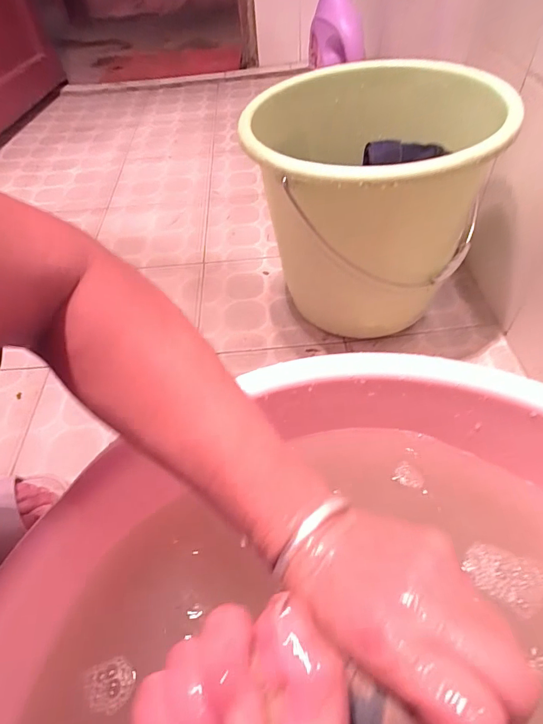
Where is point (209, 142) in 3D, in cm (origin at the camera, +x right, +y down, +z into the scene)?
(-18.0, -63.2, 120.2)

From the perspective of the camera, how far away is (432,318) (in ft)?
2.251

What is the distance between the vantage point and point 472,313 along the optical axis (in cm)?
68.7

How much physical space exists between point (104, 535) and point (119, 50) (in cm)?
211.9

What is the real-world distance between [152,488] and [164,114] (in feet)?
4.435

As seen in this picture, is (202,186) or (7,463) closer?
(7,463)

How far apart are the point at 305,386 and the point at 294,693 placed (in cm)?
25.0

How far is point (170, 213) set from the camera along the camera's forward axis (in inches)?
38.02

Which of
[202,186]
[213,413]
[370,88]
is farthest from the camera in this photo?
[202,186]

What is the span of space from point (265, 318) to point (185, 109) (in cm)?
100.1

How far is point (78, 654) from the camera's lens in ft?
1.014

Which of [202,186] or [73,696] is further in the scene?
[202,186]

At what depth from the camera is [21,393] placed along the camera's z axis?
2.190ft

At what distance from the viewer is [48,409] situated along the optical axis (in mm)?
650

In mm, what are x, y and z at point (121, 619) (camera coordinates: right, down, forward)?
(-118, 203, 328)

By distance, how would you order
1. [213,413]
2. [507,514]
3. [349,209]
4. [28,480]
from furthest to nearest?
[28,480] → [349,209] → [507,514] → [213,413]

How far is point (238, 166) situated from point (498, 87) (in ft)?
2.198

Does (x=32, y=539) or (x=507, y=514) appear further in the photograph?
(x=507, y=514)

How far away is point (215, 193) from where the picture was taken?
1015 mm

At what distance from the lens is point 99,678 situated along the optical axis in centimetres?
29.7

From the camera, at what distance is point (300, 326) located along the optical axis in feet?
2.326

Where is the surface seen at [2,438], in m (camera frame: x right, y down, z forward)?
(-0.393, 0.111, 0.610)

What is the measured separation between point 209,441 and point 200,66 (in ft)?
5.827
